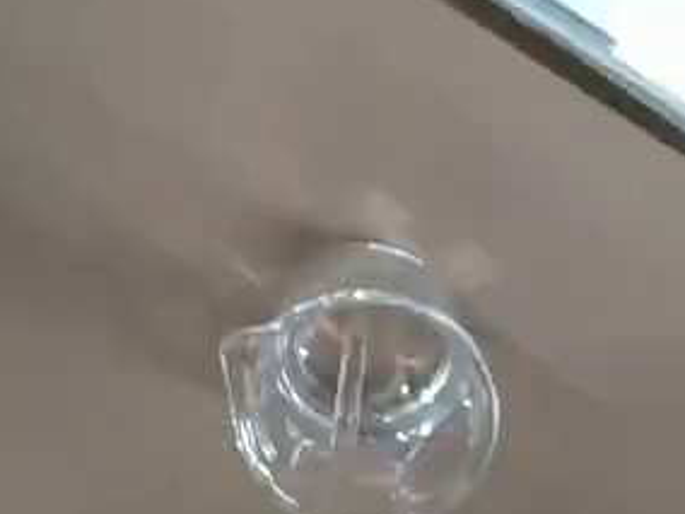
Query: Distance between the point at 116,22 and the point at 529,174 please
Options: 3.3 inches | 2.2 inches | 4.9 inches
Result: 4.9 inches
Query: So how far is the point at 334,68 from the point at 650,88?
Options: 1.6 inches | 3.4 inches
Result: 3.4 inches
Query: Find the real distance, not the image one, between the point at 145,512 and the point at 49,483.
Options: 0.7 inches | 0.3 inches | 1.2 inches | 0.5 inches
Result: 1.2 inches
Query: So how far away from us is the point at 116,22 in this picture?
Options: 3.0 inches | 10.4 inches | 4.6 inches | 6.9 inches
Result: 10.4 inches
Query: Compared with the point at 49,483, is the point at 650,88 farther from the camera?
Options: No | Yes
Result: No
Query: The point at 529,174 is less than 5.6 inches from camera, true?
Options: Yes | No
Result: No
Query: Work out how far the point at 553,290 is from the camera's viewpoint.
Options: 2.9 inches | 5.6 inches | 10.8 inches
Result: 10.8 inches
